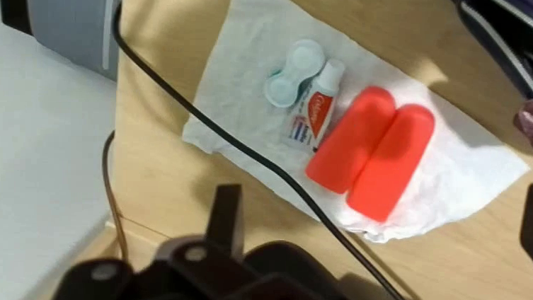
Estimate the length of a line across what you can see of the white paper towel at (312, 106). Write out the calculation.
True span ~ 26.7 cm
Edge pixels: (218, 39), (467, 216)
Span in pixels = sqrt((467 - 218)**2 + (216 - 39)**2) = 305 px
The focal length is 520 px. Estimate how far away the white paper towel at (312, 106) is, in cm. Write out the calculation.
Distance from the camera = focal length * true span / span in pixels = 520 * 26.7 / 305 = 45.5 cm
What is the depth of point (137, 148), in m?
0.55
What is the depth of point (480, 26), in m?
0.27
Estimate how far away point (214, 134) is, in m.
0.50
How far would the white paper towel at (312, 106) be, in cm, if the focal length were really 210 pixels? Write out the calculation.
Distance from the camera = focal length * true span / span in pixels = 210 * 26.7 / 305 = 18.4 cm
